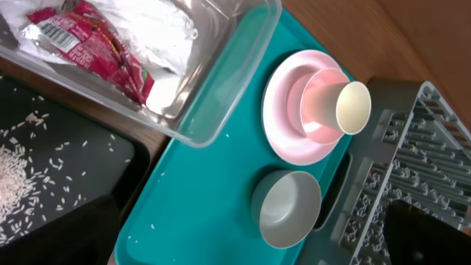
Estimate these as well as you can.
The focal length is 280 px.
how far away is the bowl at (287, 199) from the camera in this shot ~0.472 m
Which side of the fingers is the bowl at (287, 199) on, and how far over? 0.058 m to the right
